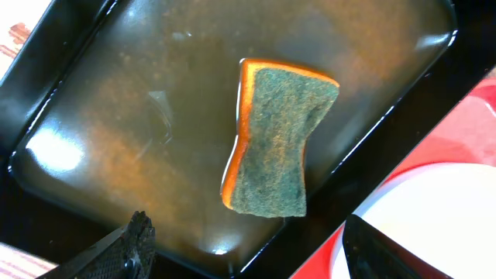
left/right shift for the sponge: Right 2 centimetres
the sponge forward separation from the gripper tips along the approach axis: 6 centimetres
